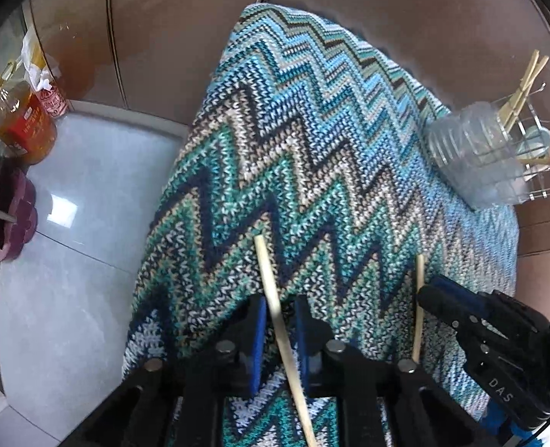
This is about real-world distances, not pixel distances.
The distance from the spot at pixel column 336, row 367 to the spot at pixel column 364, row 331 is 3.2 inches.
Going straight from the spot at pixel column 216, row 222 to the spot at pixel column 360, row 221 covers 3.7 inches.
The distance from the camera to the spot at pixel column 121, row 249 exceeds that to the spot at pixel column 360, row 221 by 13.5 inches.
